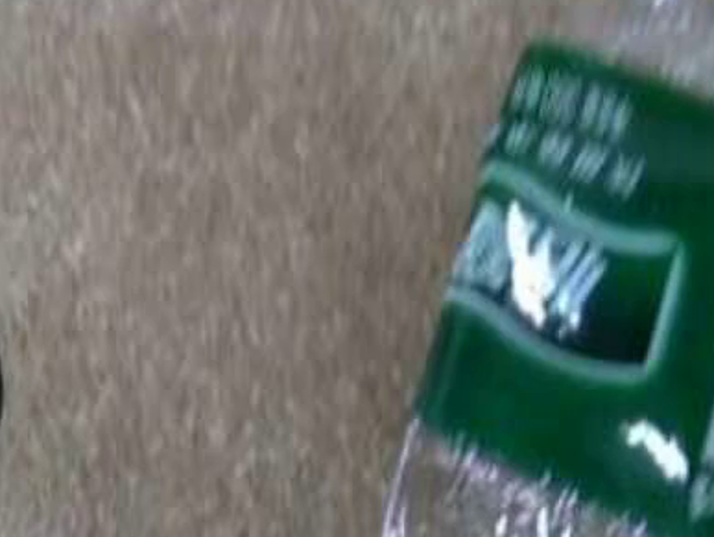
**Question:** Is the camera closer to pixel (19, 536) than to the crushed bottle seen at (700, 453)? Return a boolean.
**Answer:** False

